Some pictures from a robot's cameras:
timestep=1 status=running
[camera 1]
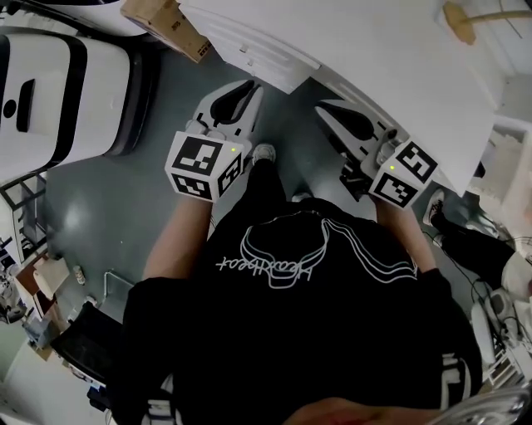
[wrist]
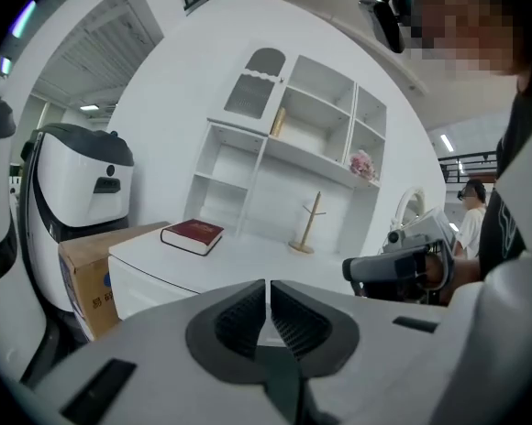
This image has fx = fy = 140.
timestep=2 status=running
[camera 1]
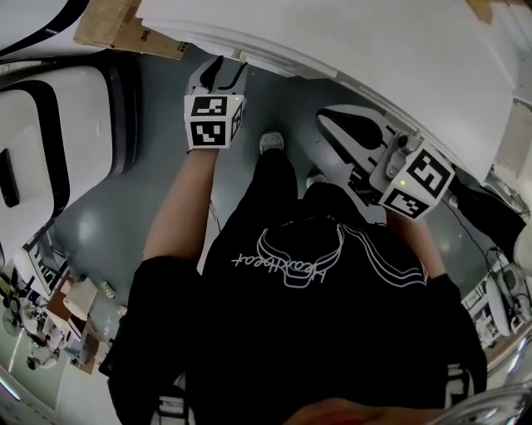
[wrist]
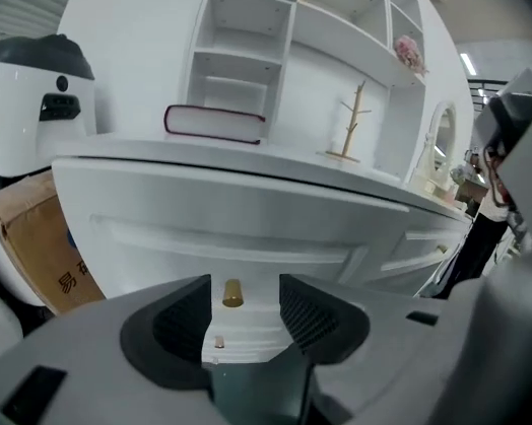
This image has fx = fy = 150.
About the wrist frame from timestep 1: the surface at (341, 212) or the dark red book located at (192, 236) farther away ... the surface at (341, 212)
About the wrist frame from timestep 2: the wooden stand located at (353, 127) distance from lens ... 57.8 cm
